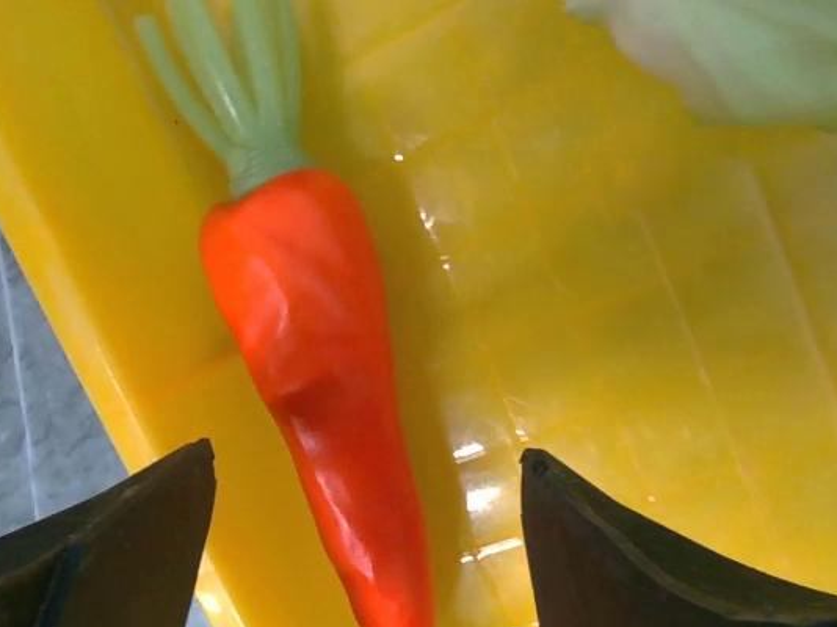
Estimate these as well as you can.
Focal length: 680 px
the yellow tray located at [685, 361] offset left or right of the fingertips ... right by 81mm
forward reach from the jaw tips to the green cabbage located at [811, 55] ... 19mm
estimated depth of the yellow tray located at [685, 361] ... 174mm
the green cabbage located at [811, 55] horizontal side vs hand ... right
